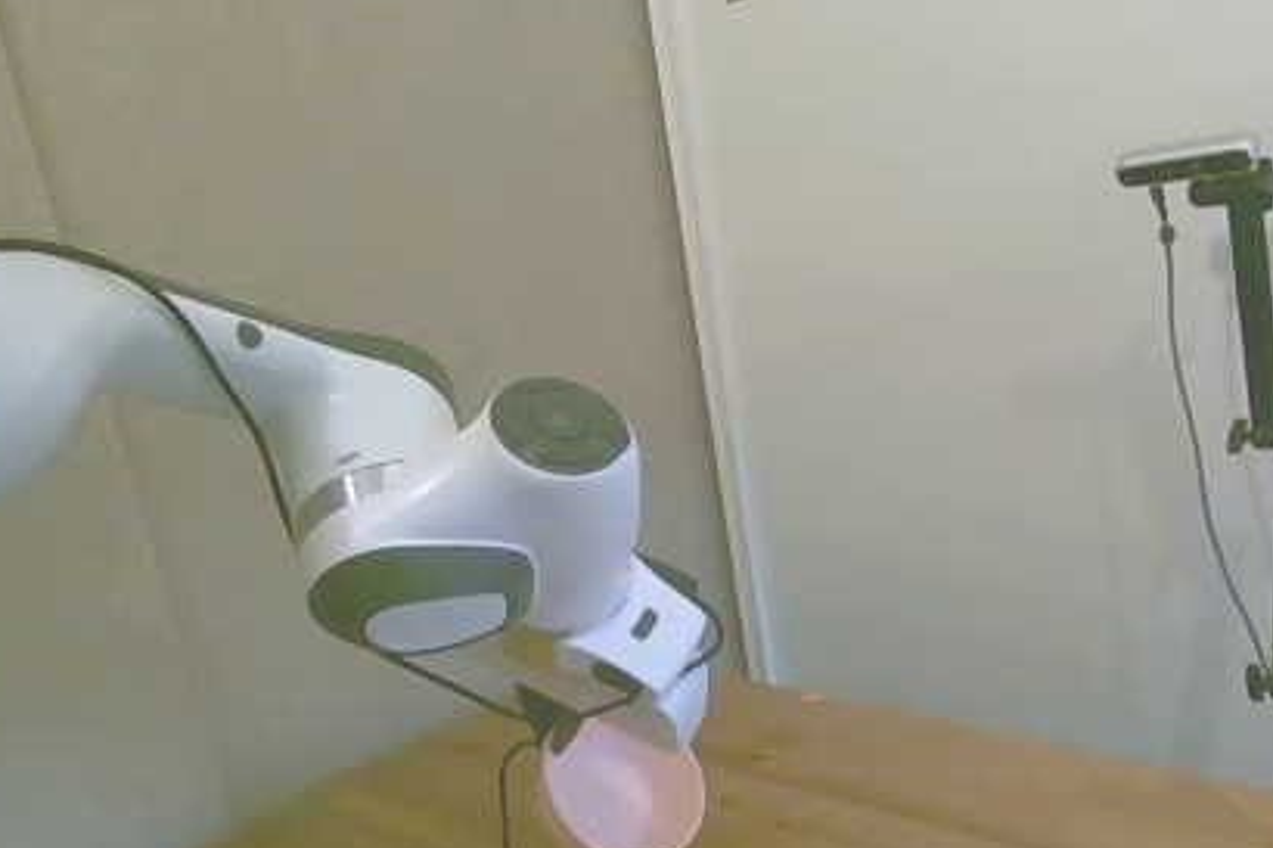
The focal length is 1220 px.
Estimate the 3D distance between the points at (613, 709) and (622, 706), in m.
0.01
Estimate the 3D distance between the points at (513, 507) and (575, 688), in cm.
20.2
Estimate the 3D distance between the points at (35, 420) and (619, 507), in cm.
25.9
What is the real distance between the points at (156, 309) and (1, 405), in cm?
12.3
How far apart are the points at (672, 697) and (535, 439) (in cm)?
20.4
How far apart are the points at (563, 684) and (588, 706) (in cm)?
2.2
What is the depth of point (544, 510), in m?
0.60
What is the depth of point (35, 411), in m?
0.46
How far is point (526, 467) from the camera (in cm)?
59.0
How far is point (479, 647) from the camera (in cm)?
78.4
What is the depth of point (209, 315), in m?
0.58
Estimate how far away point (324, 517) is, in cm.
60.0
